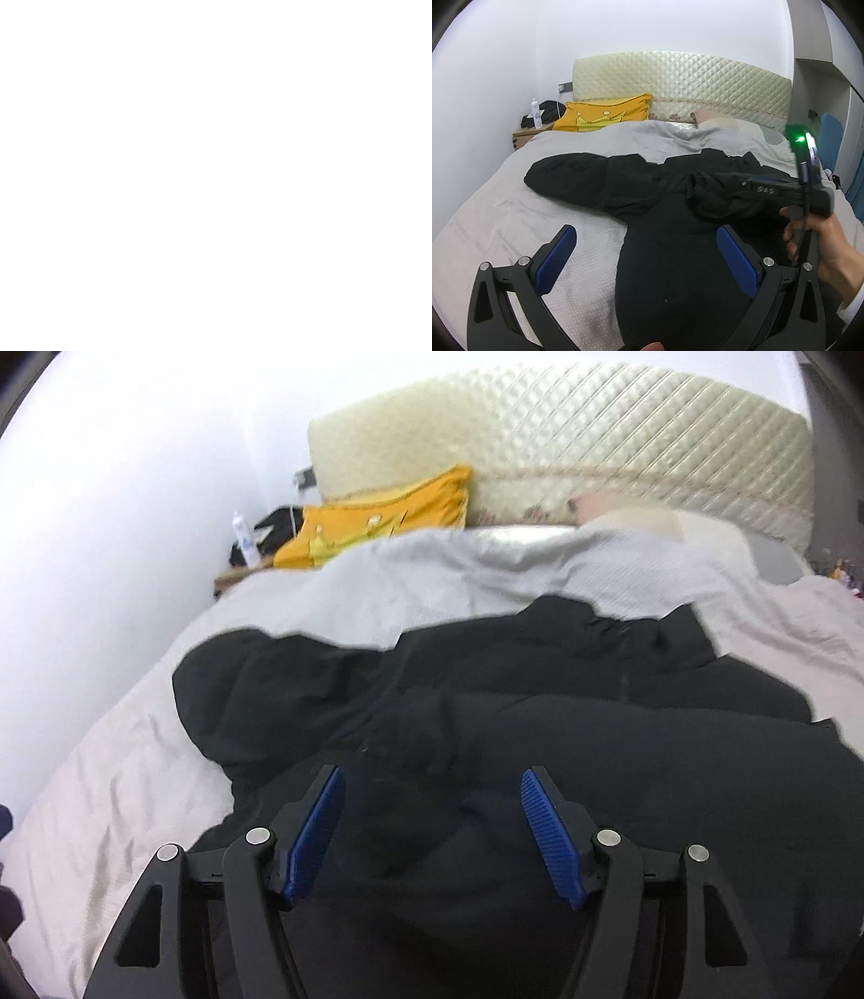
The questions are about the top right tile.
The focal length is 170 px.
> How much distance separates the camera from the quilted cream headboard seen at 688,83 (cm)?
It's 94.7 centimeters away.
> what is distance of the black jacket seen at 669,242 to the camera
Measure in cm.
25.2 centimeters.
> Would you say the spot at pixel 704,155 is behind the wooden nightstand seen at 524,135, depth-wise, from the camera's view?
No
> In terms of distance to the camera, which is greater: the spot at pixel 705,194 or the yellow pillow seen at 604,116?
the yellow pillow seen at 604,116
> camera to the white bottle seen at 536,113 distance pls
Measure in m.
Roughly 0.887 meters.
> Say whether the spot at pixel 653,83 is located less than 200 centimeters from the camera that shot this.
Yes
